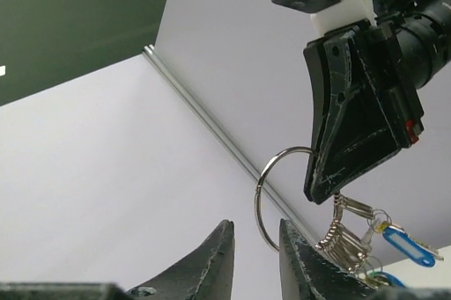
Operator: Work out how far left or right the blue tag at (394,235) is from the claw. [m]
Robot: right 0.107 m
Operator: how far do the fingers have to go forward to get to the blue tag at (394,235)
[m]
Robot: roughly 0.064 m
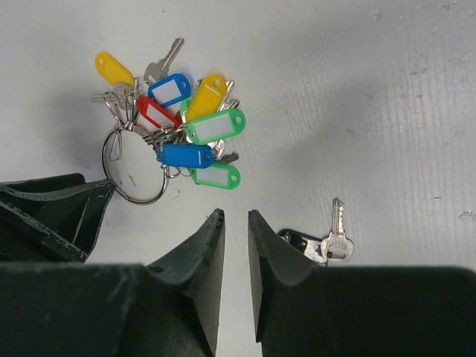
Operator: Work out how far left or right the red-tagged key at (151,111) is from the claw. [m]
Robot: left 0.079 m
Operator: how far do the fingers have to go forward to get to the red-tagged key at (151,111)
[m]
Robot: roughly 0.134 m
